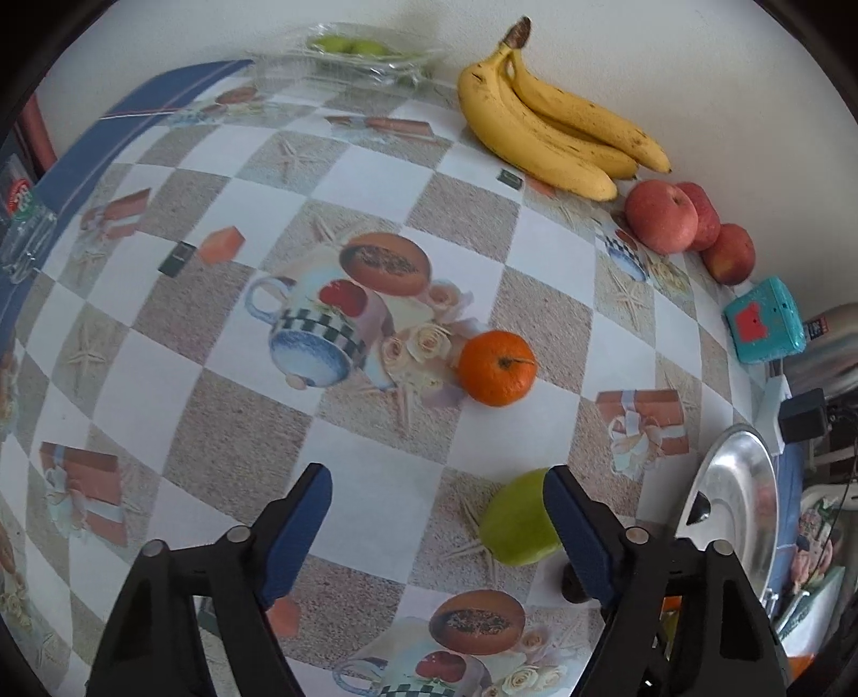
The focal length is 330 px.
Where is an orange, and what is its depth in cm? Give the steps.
Location: (498, 366)
Endpoints: (460, 356), (534, 380)
Span in pixels = sqrt((534 - 460)^2 + (380 - 356)^2) = 78 px
Actual span: about 3.6 cm
Depth = focal length * actual span / span in pixels = 330 * 3.6 / 78 = 15.2 cm
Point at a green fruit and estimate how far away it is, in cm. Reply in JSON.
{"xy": [516, 531], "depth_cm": 11.9}
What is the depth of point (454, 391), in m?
0.162
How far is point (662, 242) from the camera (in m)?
0.218
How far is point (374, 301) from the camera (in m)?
0.165
